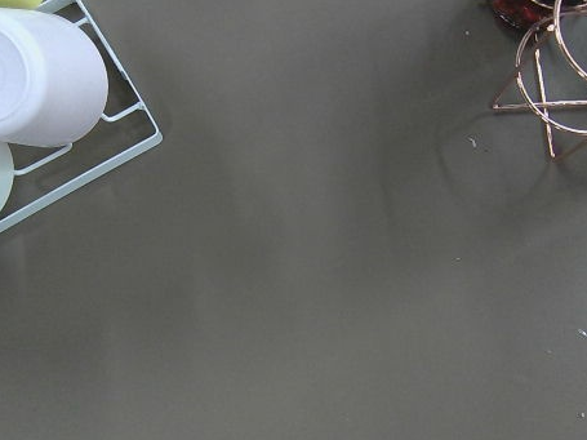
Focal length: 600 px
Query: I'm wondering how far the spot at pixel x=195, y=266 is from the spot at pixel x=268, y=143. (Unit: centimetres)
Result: roughly 10.3 cm
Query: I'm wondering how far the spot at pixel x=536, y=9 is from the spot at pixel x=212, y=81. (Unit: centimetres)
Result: roughly 23.4 cm
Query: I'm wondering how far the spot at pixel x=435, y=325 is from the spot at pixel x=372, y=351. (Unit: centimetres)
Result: roughly 4.8 cm
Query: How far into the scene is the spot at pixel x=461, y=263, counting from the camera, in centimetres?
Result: roughly 42.3 cm
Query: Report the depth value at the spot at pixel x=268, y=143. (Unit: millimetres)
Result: roughly 440 mm
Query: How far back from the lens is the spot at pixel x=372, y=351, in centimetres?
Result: roughly 41.0 cm
